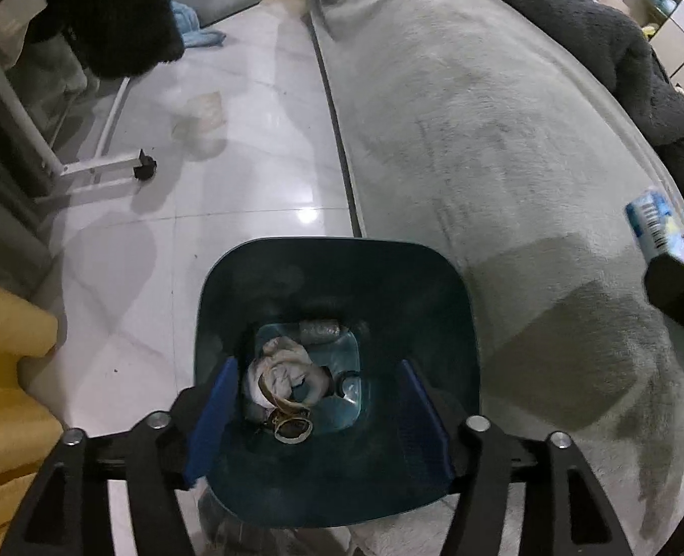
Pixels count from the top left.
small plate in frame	no
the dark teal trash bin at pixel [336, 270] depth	299 mm
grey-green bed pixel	[495, 159]
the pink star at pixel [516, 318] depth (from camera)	not found
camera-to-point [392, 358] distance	419 mm
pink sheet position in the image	can't see any pink sheet
